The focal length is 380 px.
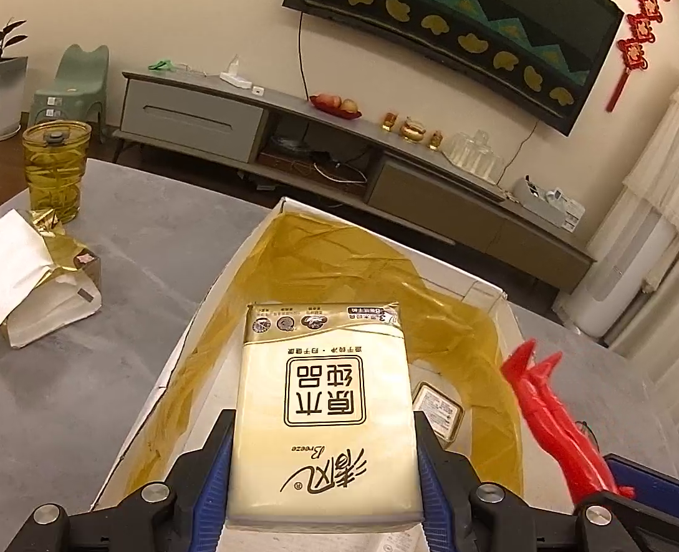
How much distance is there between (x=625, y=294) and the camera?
63.38 inches

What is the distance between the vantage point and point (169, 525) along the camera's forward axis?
62mm

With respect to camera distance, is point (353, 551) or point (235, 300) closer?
point (353, 551)

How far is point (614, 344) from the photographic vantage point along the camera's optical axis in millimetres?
1746

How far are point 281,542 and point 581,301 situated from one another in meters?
1.999

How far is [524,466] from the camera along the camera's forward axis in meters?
0.209

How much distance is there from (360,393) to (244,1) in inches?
71.96

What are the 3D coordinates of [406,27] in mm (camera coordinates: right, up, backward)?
(284, 1043, -1339)

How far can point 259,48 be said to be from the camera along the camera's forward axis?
1.482 meters

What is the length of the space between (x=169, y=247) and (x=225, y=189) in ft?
4.123

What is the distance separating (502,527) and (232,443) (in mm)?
73

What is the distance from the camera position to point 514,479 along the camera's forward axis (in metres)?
0.210

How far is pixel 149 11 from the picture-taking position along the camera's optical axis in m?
1.330

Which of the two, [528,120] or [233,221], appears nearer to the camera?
[233,221]

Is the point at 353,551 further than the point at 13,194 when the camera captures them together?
No

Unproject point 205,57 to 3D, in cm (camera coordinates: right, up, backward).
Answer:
(-59.6, 102.7, -149.0)

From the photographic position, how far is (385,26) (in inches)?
52.93

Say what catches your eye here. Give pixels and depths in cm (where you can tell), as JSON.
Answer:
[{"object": "yellow glass jar", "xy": [55, 171]}, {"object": "cream tissue pack", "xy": [323, 415], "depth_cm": 10.0}, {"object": "torn paper bag", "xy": [27, 277], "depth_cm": 22.2}]
